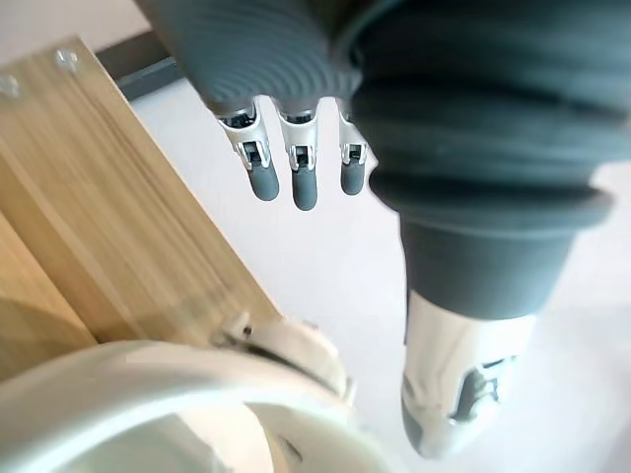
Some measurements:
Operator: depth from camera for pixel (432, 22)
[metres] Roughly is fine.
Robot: 0.04 metres
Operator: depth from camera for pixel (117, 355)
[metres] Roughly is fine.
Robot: 0.13 metres
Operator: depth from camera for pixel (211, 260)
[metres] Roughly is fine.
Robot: 0.17 metres
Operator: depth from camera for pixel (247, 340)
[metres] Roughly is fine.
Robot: 0.12 metres
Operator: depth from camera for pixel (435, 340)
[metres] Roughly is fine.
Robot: 0.07 metres
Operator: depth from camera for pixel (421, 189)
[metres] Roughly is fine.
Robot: 0.06 metres
